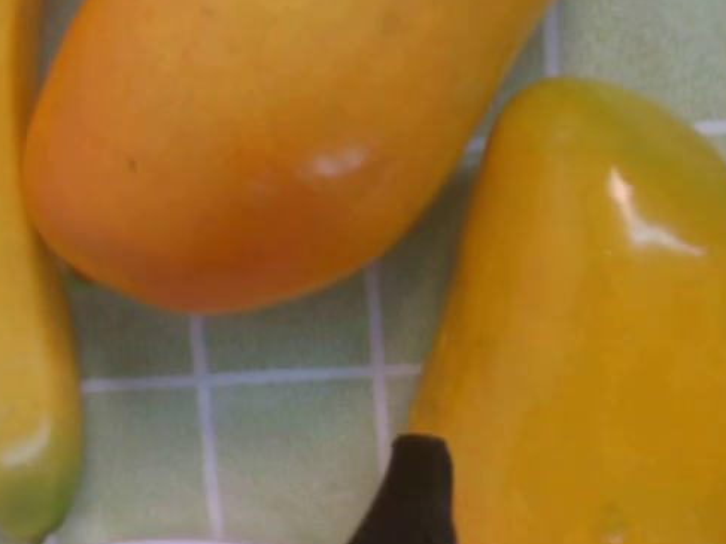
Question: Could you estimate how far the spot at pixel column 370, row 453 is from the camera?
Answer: 203 millimeters

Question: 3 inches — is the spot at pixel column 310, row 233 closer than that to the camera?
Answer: no

